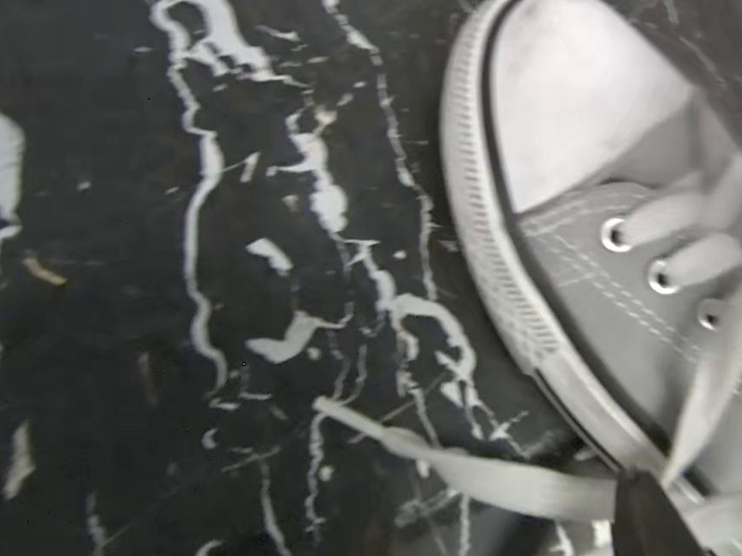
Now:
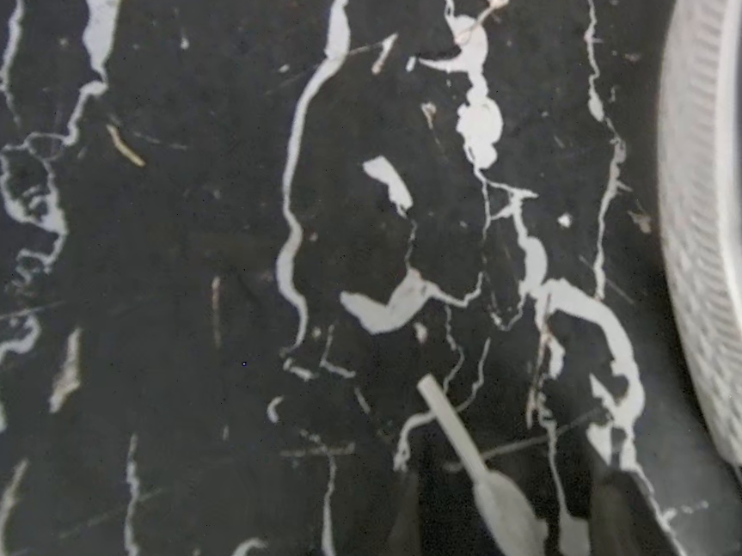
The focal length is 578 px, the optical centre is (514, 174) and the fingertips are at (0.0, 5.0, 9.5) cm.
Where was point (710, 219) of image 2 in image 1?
[485, 222]
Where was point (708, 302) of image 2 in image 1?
[495, 270]
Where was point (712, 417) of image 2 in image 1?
[512, 345]
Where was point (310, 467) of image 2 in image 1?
[247, 473]
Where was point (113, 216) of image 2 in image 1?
[43, 328]
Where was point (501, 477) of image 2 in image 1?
[399, 429]
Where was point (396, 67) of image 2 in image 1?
[261, 175]
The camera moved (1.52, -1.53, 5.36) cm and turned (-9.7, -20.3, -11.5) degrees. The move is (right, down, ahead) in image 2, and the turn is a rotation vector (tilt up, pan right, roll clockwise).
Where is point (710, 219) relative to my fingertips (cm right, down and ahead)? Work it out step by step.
Same point in image 1: (485, 222)
Lens distortion: small
Corrected for the turn = (485, 222) rotated by (9.7, 20.3, 11.5) degrees = (695, 138)
Shift in y = 138 - 219 = -81 px
Pixels from centre = 138 - 174 = -36 px
Depth = (focal length * move down - pixels from centre * move ahead) / shift = (578 * (-1.53) - (-36) * 5.36) / (-81) = (-884.34 - (-192.96)) / (-81) = -691.38 / (-81) = 8.5 cm
Right of the camera = (x - centre x) * depth / focal length = (710 - 514) * 8.5 / 578 = 2.9 cm
Down from the camera = (y - centre y) * depth / focal length = (219 - 174) * 8.5 / 578 = 0.7 cm
From the fingertips = (right, down, depth) - fingertips = (2.9, 0.7, 8.5) - (0.0, 5.0, 9.5) = (2.9, -4.3, -1.0) cm
Between the fingers? no
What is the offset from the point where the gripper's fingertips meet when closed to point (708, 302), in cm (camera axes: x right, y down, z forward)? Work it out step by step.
Same point in image 1: (495, 270)
Lens distortion: small
Corrected for the turn = (495, 270) rotated by (9.7, 20.3, 11.5) degrees = (694, 188)
Shift in y = 188 - 302 = -114 px
Pixels from centre = 188 - 174 = 14 px
Depth = (focal length * move down - pixels from centre * move ahead) / shift = (578 * (-1.53) - 14 * 5.36) / (-114) = (-884.34 - 75.04) / (-114) = -959.38 / (-114) = 8.4 cm
Right of the camera ~ 2.8 cm
Down from the camera ~ 1.7 cm
From the fingertips = (right, down, depth) - fingertips = (2.8, 1.7, 8.4) - (0.0, 5.0, 9.5) = (2.8, -3.3, -1.1) cm
Between the fingers? no
